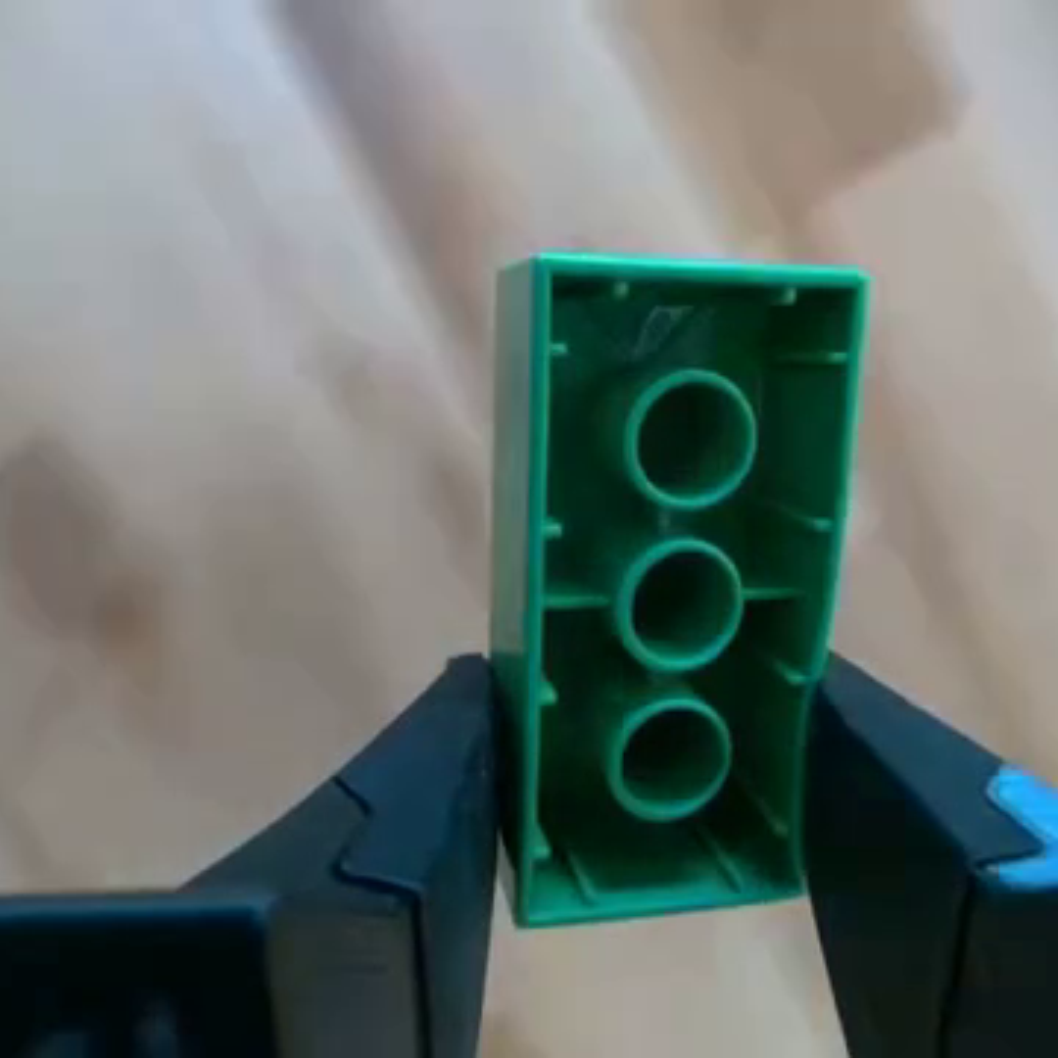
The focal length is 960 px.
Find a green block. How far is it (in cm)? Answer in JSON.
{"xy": [677, 362], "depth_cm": 9.8}
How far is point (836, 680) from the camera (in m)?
0.093
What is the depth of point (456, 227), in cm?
14.4
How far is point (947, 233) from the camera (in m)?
0.151
